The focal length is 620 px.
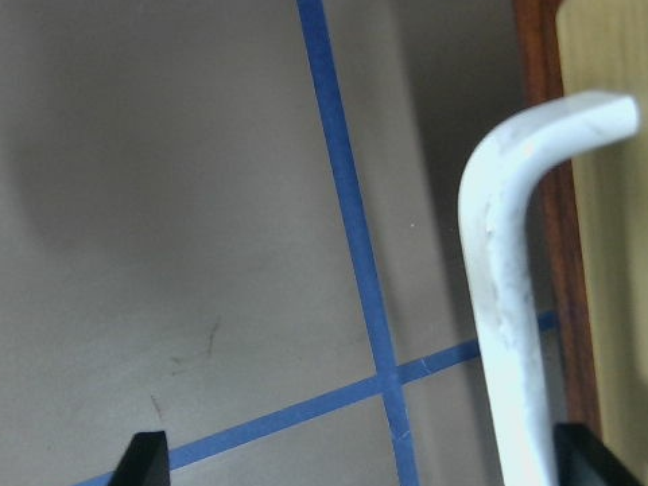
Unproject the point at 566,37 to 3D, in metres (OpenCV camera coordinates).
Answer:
(0.052, -0.044, 0.133)

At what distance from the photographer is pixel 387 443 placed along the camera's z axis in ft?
0.993

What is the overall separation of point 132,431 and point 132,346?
0.038 m

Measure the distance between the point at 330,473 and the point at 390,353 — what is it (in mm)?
64

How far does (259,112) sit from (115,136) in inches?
2.14

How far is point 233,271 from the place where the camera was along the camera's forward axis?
254 millimetres

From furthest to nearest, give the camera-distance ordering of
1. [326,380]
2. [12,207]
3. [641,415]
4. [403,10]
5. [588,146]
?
1. [326,380]
2. [403,10]
3. [12,207]
4. [641,415]
5. [588,146]

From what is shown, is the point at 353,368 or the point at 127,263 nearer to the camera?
the point at 127,263

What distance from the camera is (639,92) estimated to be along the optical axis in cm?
12.0

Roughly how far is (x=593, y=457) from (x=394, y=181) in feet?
0.504

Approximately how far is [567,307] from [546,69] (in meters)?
0.064

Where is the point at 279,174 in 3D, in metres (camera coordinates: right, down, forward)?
(-0.018, -0.027, 0.248)

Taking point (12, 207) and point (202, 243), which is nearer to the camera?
point (12, 207)

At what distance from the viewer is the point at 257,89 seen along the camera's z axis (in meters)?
0.236

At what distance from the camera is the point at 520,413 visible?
0.134m

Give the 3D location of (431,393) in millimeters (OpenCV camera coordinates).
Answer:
(51, 72, 303)

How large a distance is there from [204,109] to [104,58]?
0.039m

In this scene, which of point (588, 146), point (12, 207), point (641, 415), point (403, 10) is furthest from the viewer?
point (403, 10)

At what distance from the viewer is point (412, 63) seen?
9.95 inches

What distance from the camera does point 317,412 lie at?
0.936ft

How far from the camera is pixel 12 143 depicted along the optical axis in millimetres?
215

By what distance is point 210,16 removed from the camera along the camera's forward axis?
0.734ft

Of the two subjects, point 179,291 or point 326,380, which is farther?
point 326,380
